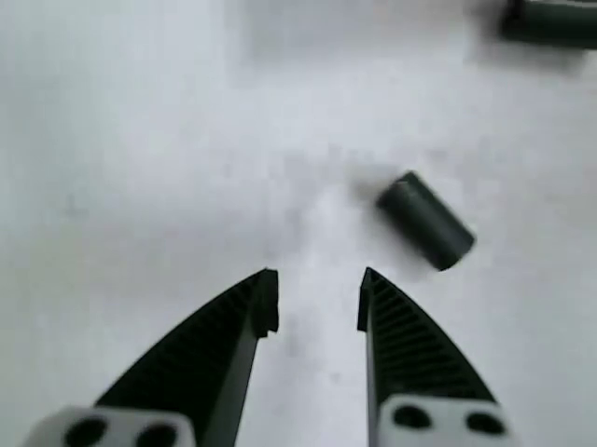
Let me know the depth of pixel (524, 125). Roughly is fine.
About 15cm
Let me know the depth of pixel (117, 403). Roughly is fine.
About 8cm
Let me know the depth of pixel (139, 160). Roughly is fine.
About 17cm
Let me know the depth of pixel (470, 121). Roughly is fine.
About 16cm
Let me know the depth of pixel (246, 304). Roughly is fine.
About 12cm
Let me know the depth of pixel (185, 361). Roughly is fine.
About 9cm
